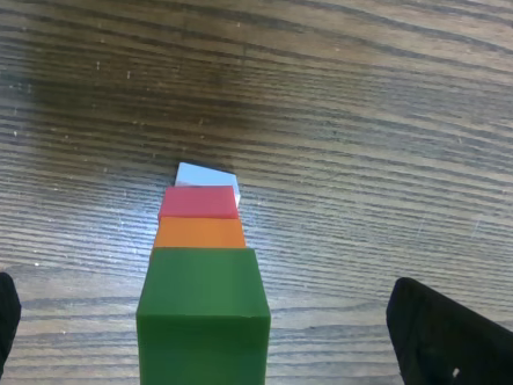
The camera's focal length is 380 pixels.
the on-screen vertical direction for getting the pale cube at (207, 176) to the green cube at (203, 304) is down
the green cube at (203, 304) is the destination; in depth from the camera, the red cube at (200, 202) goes closer
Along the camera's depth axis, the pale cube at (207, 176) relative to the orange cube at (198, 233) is farther.
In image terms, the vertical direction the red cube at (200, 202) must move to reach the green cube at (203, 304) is down.
